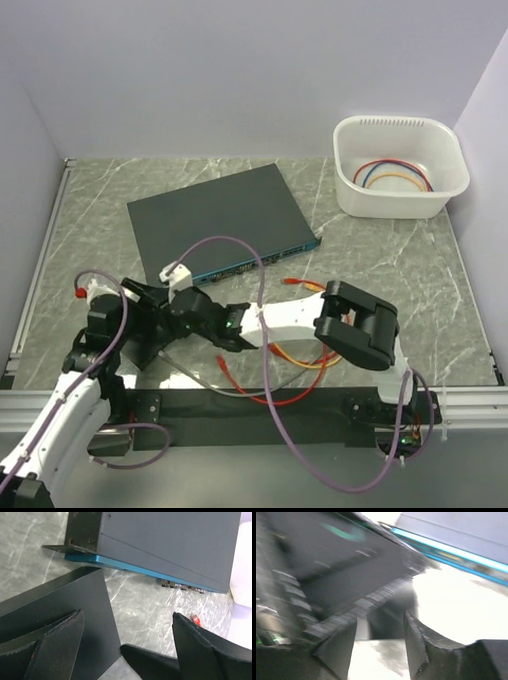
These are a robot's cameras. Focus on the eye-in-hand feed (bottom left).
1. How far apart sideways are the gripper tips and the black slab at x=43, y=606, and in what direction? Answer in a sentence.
Measured sideways from the fingers, the position of the black slab at x=43, y=606 is 55 mm left.
